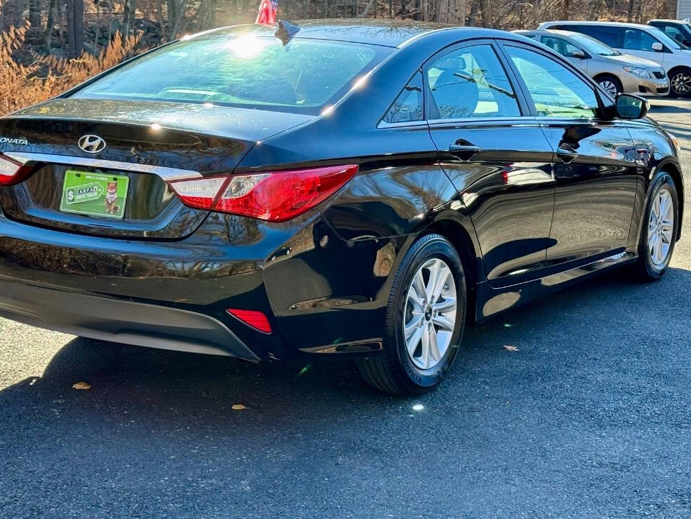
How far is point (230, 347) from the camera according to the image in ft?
12.0

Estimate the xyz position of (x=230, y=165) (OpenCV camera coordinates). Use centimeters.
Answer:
(-42, -34, 354)

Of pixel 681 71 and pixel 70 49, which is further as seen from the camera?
pixel 70 49

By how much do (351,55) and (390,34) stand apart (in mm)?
398

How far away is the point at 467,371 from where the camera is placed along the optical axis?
4776mm

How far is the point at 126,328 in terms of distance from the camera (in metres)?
3.71

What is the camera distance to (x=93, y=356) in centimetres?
472

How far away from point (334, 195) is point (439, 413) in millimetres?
1108

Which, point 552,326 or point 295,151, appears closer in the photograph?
point 295,151

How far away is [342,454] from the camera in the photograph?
3741 millimetres

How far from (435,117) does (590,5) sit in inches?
1565

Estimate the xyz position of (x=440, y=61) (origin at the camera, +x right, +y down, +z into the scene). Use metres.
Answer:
(0.46, -0.94, 4.63)

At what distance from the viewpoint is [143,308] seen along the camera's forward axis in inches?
144

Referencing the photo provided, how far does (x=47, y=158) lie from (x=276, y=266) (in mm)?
1036

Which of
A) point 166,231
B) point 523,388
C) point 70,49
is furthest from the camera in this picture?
point 70,49

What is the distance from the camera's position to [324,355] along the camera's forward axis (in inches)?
152

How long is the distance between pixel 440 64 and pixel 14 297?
2.20 m

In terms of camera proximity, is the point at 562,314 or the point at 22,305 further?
the point at 562,314

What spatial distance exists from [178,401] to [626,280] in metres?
3.66

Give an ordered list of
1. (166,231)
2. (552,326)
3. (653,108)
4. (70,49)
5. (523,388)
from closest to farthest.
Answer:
(166,231)
(523,388)
(552,326)
(653,108)
(70,49)

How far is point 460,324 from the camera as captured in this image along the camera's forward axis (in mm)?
4584

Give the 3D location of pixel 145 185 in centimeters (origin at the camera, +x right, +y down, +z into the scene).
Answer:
(-75, -28, 364)

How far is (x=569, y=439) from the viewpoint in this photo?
13.1 ft
